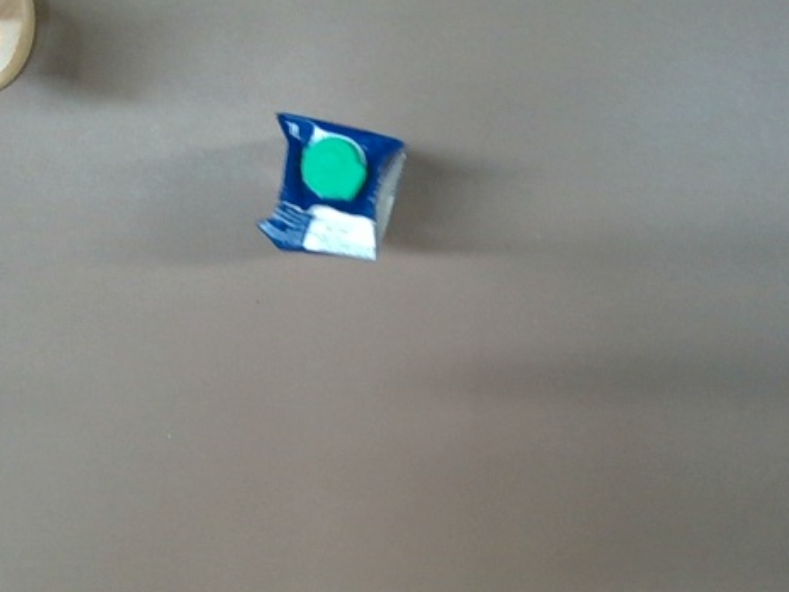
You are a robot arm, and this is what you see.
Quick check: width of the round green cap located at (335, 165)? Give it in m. 0.034
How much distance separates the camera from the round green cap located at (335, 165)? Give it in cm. 34.0
